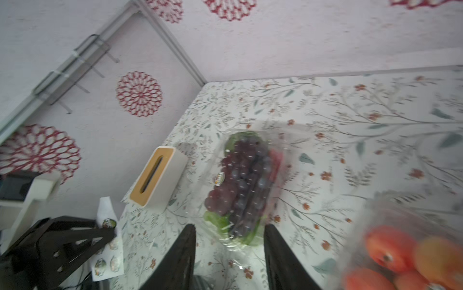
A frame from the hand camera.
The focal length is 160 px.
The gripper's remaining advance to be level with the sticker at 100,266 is 79 millimetres.
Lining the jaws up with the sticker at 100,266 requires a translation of 201 millimetres to the left and 183 millimetres down.
